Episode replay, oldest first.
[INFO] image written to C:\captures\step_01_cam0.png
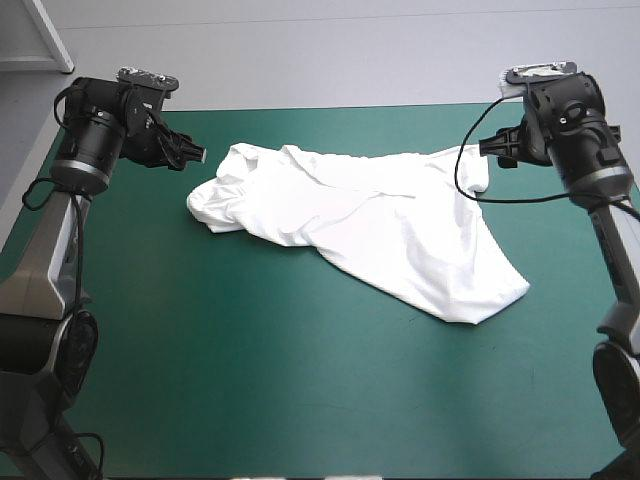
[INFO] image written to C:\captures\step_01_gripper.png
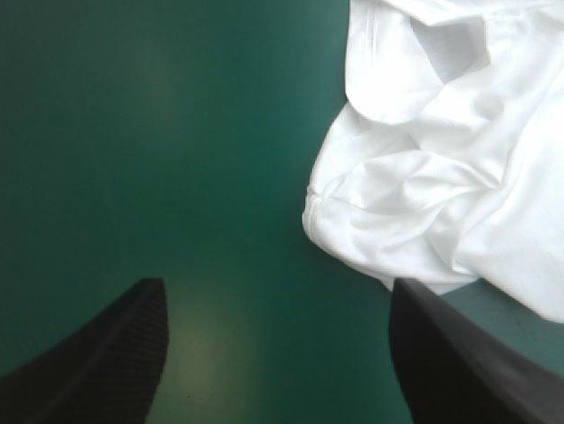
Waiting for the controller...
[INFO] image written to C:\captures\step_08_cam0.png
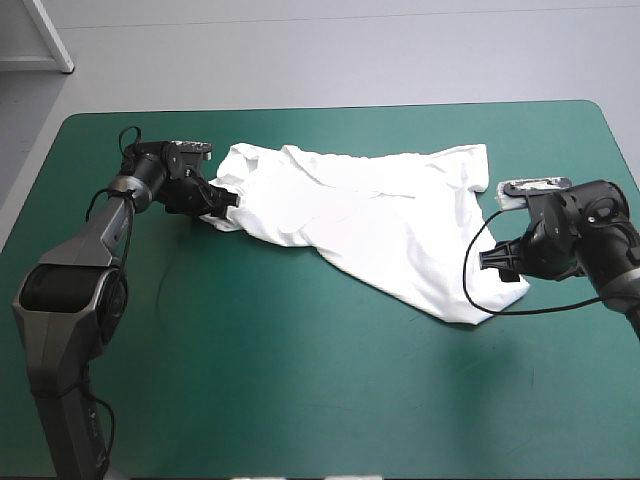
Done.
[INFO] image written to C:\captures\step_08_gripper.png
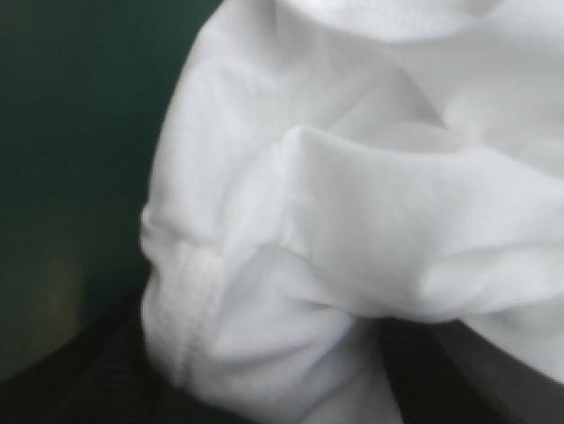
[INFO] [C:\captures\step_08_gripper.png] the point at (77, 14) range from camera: 0.11 m
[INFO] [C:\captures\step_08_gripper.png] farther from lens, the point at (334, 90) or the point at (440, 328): the point at (334, 90)
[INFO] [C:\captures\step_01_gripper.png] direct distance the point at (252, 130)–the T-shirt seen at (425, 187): 0.13 m
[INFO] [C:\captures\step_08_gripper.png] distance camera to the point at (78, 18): 0.11 m
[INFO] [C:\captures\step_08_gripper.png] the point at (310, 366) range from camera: 0.10 m
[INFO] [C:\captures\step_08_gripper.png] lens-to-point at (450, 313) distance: 0.10 m
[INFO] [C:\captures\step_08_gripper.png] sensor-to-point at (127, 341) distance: 0.09 m
